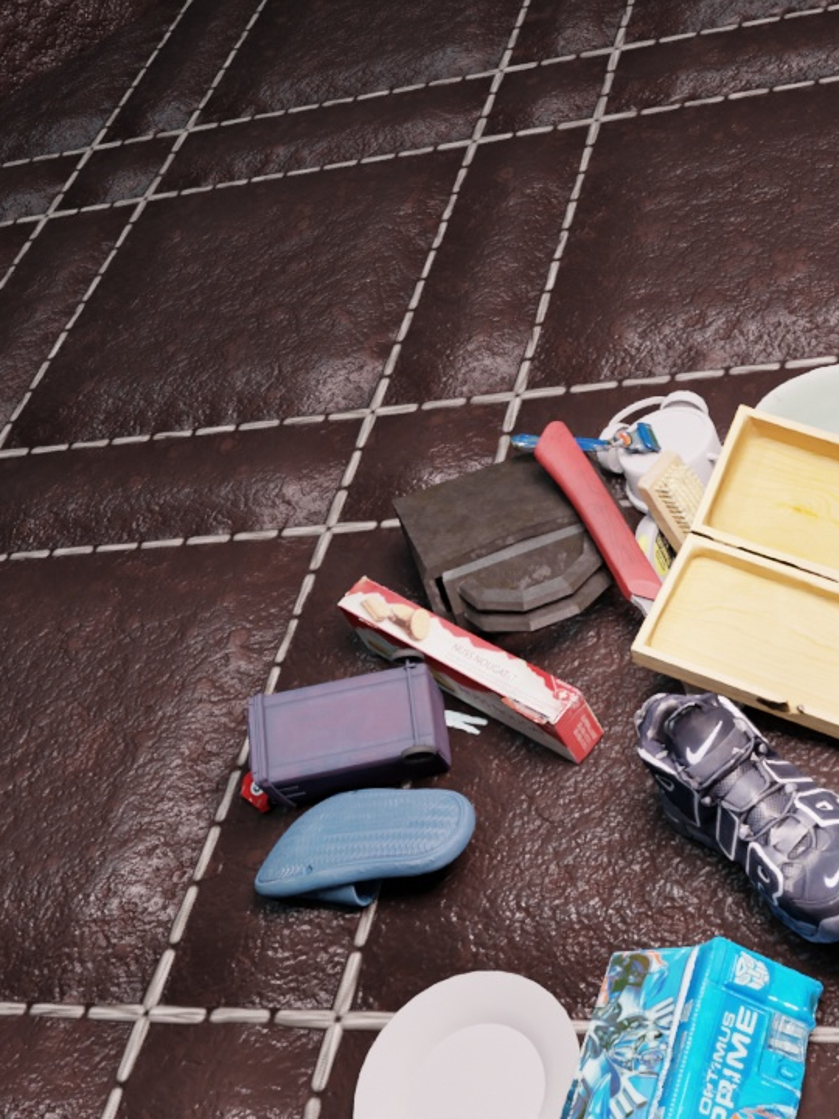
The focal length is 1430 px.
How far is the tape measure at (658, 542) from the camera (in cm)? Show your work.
Edges: (638, 522), (671, 567)
Actual span across the line of sight ≈ 5.1 cm
Span in pixels = √((671 − 638)² + (567 − 522)²) = 56 px
Depth = focal length × actual span / span in pixels = 1430 × 5.1 / 56 = 130.2 cm
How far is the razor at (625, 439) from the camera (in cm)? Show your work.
Edges: (509, 438), (657, 438)
Actual span across the line of sight ≈ 13.9 cm
Span in pixels = 657 − 509 = 148 px
Depth = focal length × actual span / span in pixels = 1430 × 13.9 / 148 = 134.3 cm
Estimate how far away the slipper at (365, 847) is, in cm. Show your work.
Edges: (273, 847), (466, 847)
Actual span across the line of sight ≈ 15.9 cm
Span in pixels = 466 − 273 = 193 px
Depth = focal length × actual span / span in pixels = 1430 × 15.9 / 193 = 117.8 cm
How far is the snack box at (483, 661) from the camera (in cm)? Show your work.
Edges: (341, 598), (600, 738)
Actual span across the line of sight ≈ 26.0 cm
Span in pixels = √((600 − 341)² + (738 − 598)²) = 294 px
Depth = focal length × actual span / span in pixels = 1430 × 26.0 / 294 = 126.5 cm
